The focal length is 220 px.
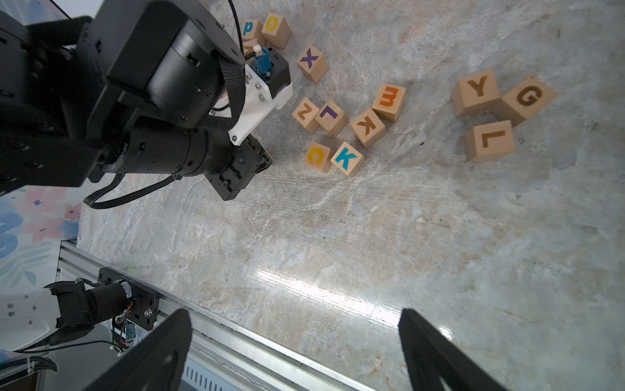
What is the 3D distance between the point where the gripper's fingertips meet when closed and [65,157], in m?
0.153

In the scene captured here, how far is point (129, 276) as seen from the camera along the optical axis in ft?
1.555

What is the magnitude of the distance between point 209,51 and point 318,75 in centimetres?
21.8

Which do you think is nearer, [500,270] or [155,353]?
[155,353]

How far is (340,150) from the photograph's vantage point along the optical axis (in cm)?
27.7

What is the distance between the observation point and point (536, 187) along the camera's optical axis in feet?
0.736

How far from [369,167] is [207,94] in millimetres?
212

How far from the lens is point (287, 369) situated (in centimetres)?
32.0

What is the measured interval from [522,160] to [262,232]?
329mm

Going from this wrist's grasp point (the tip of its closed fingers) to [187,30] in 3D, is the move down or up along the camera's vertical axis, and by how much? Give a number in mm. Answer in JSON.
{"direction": "up", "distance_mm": 136}

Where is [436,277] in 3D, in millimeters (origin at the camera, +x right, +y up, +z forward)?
(160, -90, 255)

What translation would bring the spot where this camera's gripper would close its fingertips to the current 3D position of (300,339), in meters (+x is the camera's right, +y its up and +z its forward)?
(0.001, -0.142, 0.220)

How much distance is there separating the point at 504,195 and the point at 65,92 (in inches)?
15.19

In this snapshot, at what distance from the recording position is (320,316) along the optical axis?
305mm

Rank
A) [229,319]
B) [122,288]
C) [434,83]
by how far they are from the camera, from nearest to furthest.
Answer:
[434,83], [229,319], [122,288]

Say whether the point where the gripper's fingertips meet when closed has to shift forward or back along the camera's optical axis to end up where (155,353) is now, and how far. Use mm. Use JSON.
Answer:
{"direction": "back", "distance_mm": 23}

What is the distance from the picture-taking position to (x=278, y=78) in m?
0.223

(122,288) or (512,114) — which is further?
(122,288)

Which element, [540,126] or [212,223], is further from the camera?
[212,223]

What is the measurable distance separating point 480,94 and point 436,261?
0.173 meters

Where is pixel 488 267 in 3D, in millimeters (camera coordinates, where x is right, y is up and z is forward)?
(205, -73, 236)

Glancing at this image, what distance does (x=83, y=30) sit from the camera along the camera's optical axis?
0.438ft

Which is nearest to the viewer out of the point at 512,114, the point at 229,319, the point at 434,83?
the point at 512,114

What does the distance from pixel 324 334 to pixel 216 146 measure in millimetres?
266

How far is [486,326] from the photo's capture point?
0.234 m

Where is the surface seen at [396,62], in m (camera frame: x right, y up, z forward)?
(0.128, 0.161, 0.285)

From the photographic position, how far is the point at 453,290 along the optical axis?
247mm
